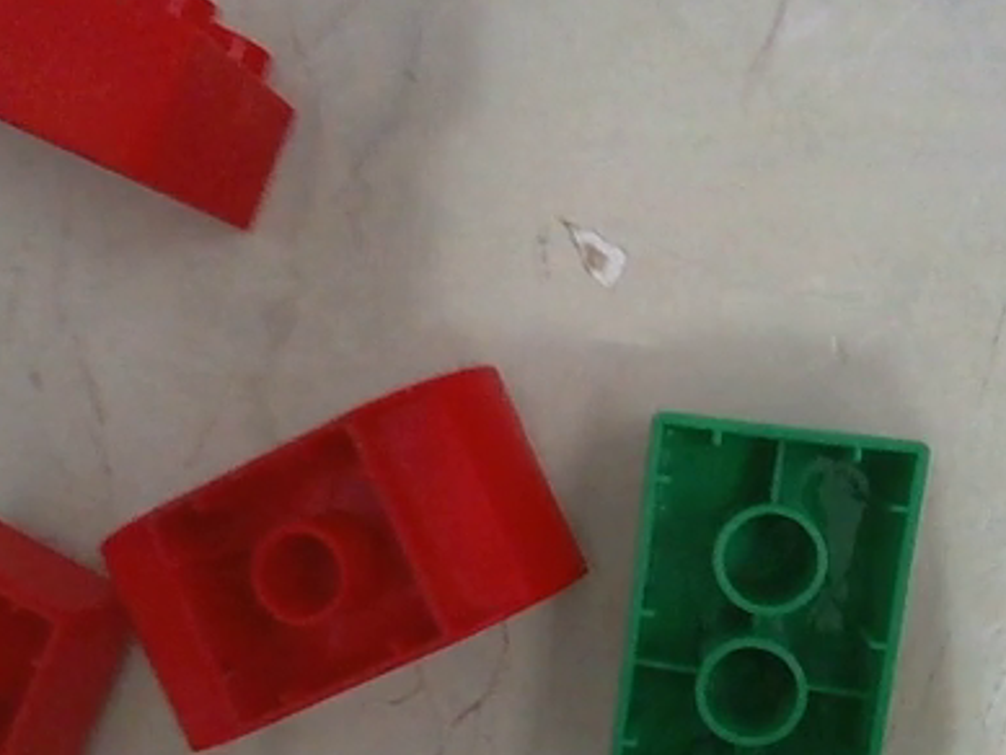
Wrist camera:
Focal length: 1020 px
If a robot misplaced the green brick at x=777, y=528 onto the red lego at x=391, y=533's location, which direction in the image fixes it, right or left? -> Right.
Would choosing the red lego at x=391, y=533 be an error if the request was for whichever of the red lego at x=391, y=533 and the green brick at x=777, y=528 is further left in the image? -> No.
